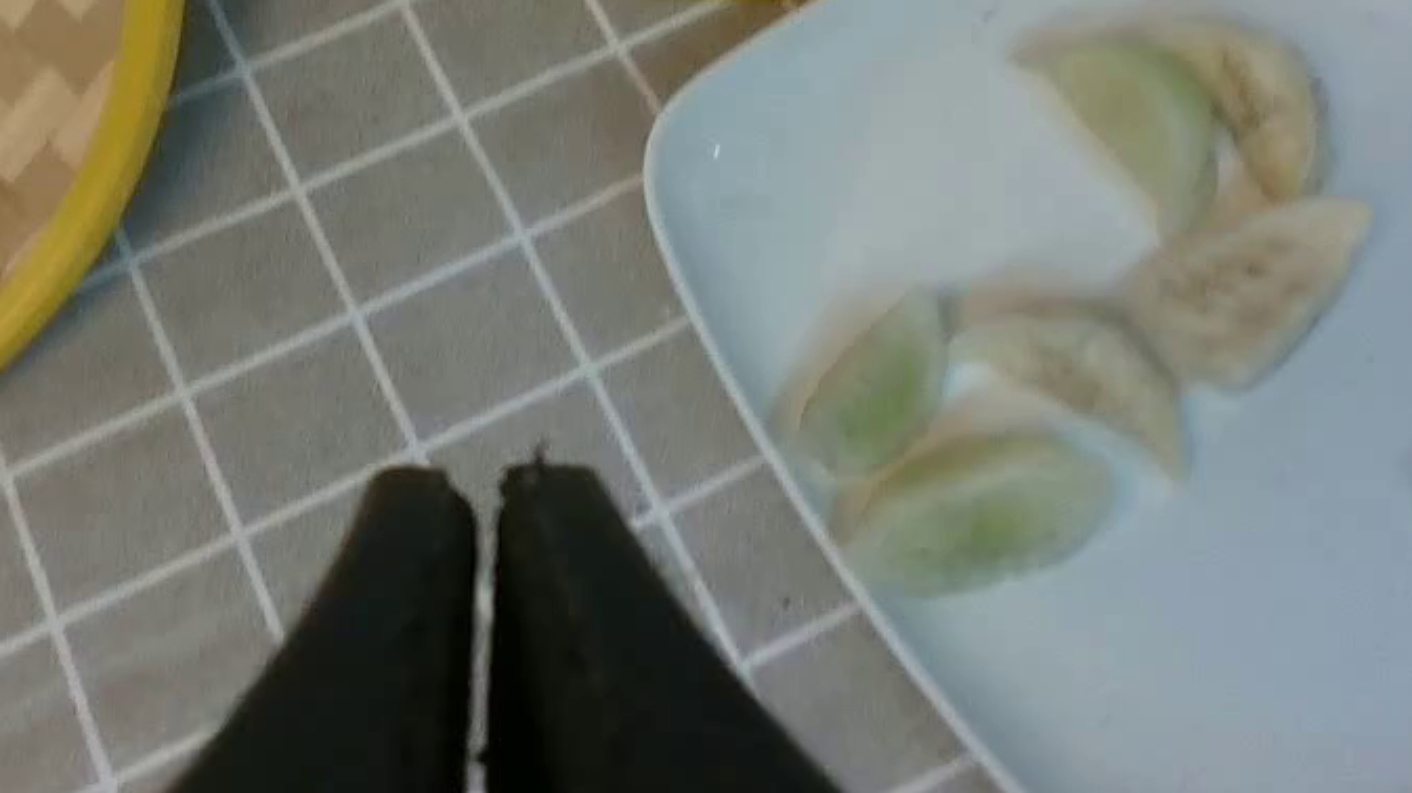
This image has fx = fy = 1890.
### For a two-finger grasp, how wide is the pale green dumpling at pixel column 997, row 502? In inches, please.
1.3 inches.

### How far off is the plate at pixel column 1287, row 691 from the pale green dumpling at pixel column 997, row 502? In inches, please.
3.0 inches.

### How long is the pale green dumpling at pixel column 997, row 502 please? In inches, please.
2.5 inches.

